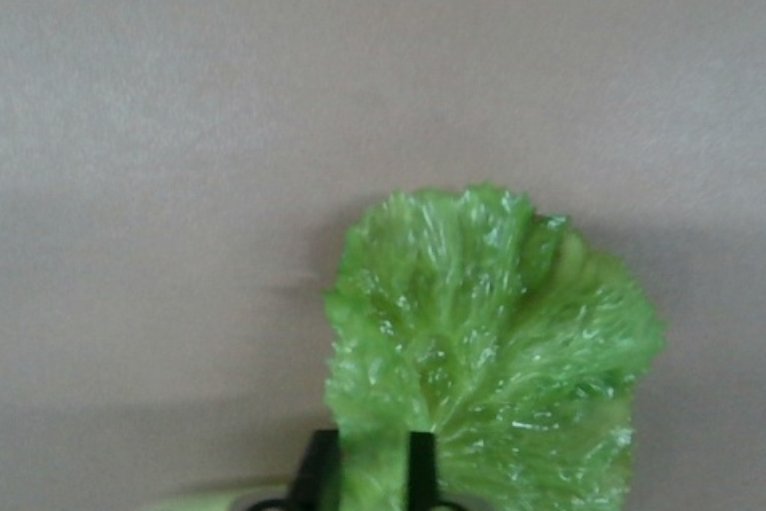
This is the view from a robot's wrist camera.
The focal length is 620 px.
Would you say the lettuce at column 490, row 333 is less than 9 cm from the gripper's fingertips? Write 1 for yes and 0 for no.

1

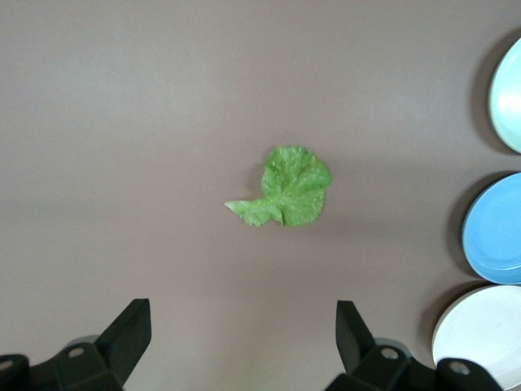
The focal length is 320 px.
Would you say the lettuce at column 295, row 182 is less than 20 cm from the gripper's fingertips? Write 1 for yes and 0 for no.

0

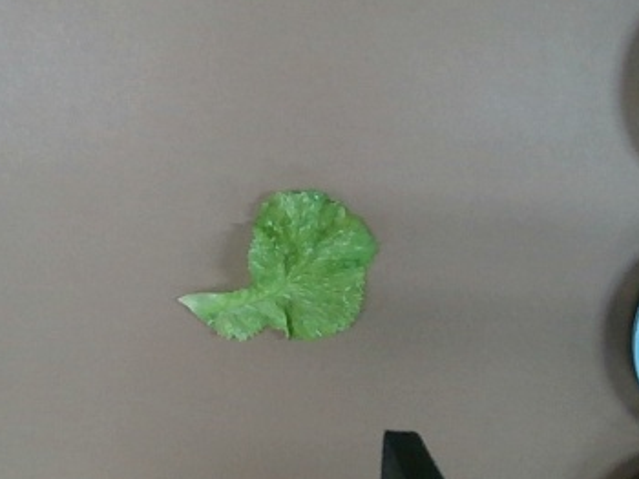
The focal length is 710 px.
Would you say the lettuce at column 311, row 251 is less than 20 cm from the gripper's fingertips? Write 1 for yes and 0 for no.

0

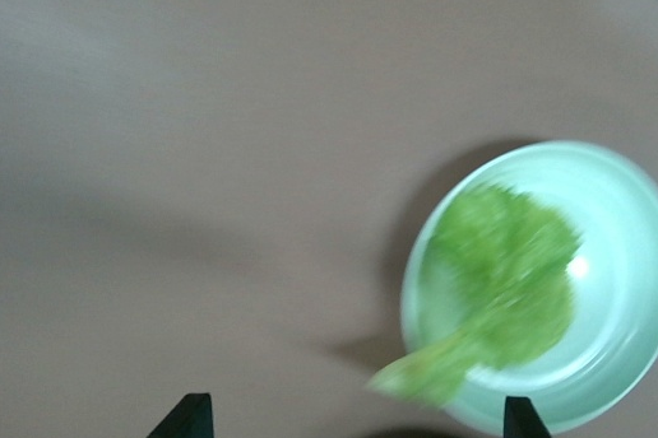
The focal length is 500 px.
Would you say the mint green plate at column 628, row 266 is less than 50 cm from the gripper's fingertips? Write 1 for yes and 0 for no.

1

